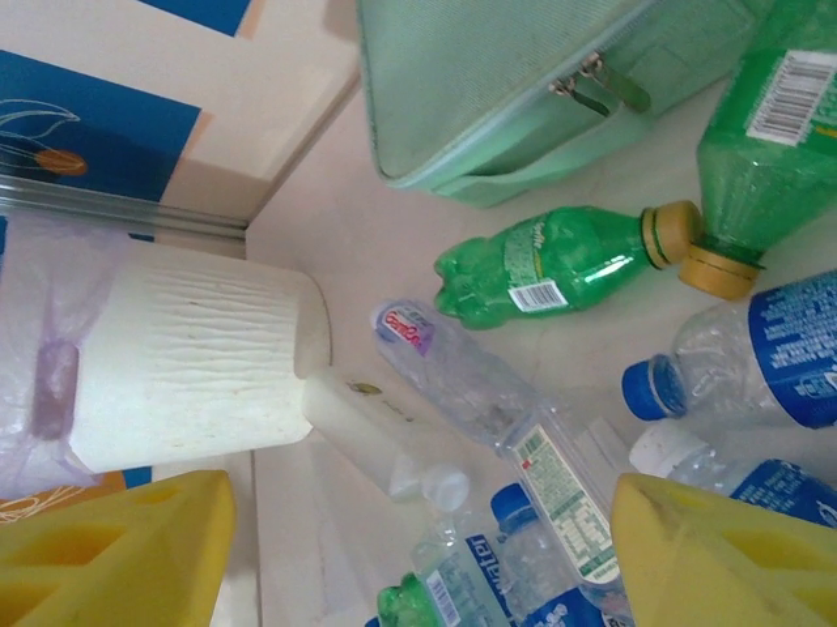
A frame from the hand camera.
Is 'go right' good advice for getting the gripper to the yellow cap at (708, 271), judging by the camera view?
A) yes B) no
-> A)
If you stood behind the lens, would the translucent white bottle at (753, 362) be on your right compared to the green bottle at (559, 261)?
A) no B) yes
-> B)
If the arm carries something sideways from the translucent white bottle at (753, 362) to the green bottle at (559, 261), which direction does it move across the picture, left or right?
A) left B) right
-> A)
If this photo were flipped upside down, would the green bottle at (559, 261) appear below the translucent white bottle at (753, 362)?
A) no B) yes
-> B)
